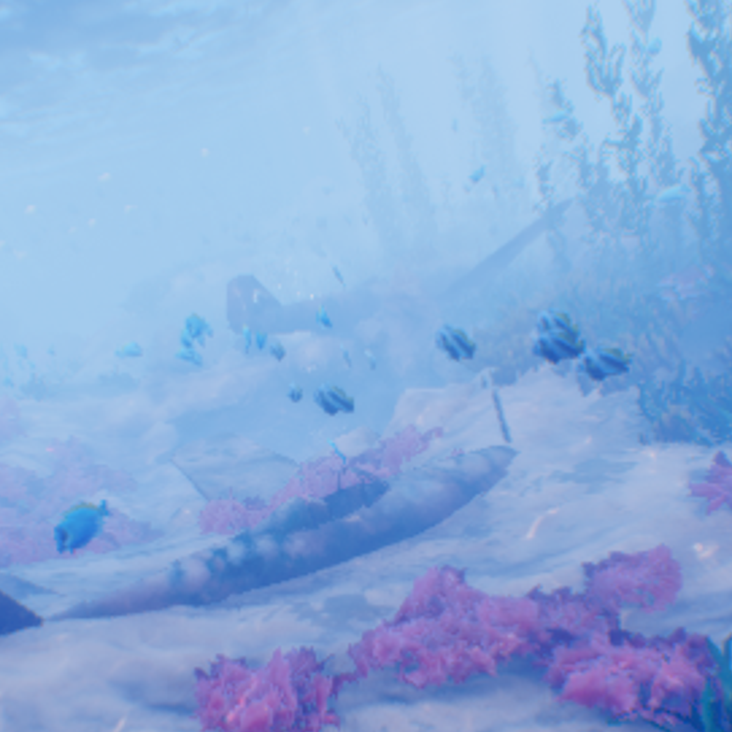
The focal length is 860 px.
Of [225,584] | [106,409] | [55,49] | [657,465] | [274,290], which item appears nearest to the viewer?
[225,584]

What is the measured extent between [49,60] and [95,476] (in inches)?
812

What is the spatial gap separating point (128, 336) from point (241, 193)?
107 feet

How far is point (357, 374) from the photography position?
27626mm

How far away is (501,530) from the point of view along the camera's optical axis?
12.8 metres

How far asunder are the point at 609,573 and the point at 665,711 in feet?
7.82

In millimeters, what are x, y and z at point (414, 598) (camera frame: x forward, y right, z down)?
(9677, 545, 2715)

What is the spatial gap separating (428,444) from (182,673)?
8.47 metres

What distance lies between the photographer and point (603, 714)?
7.72 metres

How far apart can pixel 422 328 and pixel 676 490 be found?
15746mm

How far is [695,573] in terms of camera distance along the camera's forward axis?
400 inches

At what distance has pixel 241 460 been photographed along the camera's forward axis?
18000 millimetres

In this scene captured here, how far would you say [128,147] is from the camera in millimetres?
76128

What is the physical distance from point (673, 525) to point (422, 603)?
381cm

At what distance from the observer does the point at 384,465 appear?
51.3 ft

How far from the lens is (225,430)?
2818cm

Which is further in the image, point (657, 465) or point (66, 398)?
point (66, 398)

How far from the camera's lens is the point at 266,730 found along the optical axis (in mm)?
7666

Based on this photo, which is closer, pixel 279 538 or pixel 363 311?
pixel 279 538

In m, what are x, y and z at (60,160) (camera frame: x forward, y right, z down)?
(69.03, -23.95, -15.41)

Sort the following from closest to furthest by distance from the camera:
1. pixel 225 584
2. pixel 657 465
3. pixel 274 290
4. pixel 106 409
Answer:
pixel 225 584, pixel 657 465, pixel 106 409, pixel 274 290

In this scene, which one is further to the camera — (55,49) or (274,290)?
(274,290)

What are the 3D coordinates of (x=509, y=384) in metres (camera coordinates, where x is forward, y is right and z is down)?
(18.01, 2.89, 0.53)
